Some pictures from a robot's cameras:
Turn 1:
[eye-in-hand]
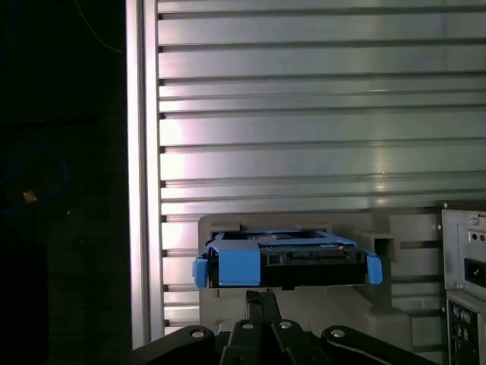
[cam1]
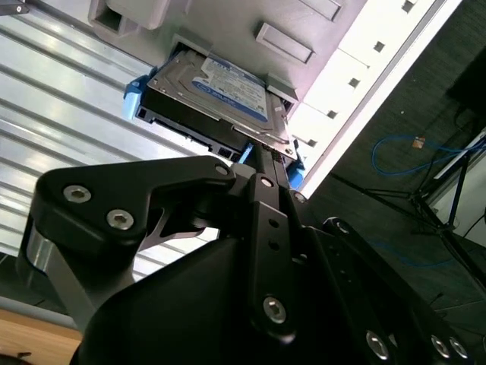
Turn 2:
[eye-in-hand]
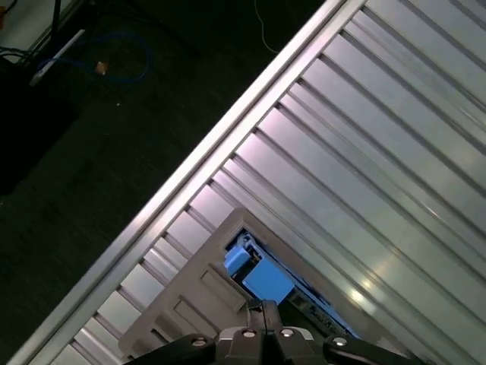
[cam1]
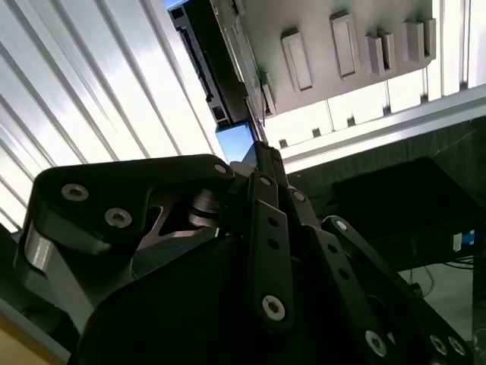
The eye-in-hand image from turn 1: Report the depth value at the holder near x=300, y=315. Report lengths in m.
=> 0.319 m.
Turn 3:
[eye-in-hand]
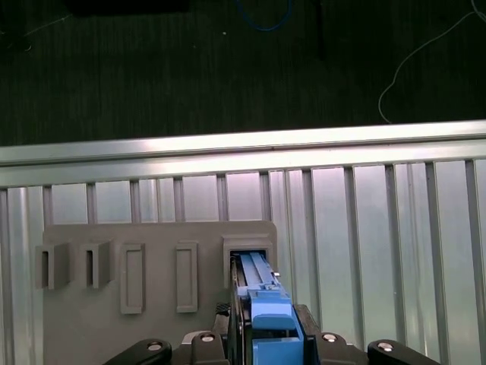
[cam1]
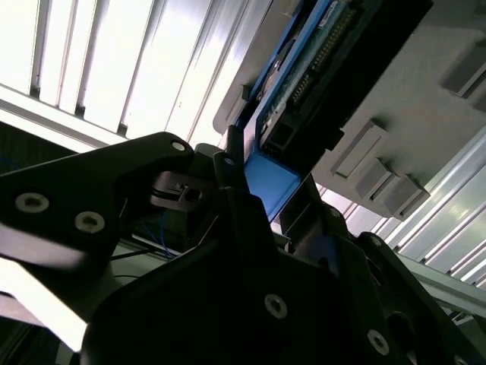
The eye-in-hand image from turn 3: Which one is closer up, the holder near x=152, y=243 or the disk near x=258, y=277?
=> The disk.
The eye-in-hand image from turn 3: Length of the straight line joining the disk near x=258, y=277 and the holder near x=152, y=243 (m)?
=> 0.129 m.
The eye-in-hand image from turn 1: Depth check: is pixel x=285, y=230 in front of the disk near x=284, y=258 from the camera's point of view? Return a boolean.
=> False
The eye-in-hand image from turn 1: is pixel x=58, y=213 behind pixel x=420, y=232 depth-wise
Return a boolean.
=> True
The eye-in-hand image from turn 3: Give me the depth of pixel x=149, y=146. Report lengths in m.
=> 0.272 m.
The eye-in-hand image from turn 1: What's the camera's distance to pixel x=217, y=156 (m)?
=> 0.348 m.
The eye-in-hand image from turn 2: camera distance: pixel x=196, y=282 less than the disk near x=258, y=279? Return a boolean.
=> False
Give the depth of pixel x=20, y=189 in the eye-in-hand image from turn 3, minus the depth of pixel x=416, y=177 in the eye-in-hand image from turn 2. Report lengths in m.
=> -0.079 m.
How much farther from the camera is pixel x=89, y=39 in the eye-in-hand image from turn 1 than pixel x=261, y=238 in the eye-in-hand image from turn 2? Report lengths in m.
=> 0.841 m.
